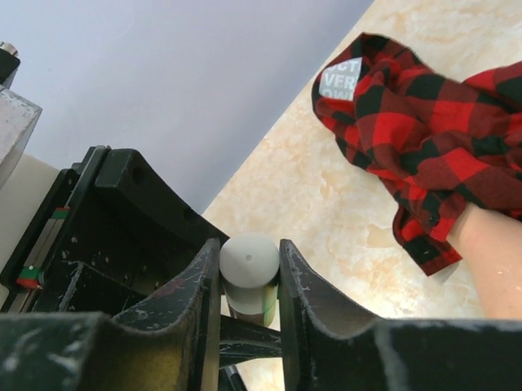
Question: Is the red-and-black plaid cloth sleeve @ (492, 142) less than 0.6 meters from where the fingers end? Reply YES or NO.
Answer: YES.

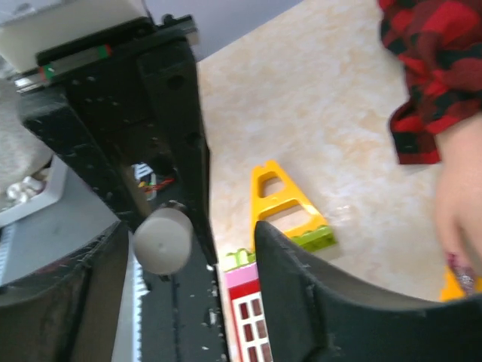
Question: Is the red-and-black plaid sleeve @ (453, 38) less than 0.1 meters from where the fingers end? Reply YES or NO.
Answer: NO.

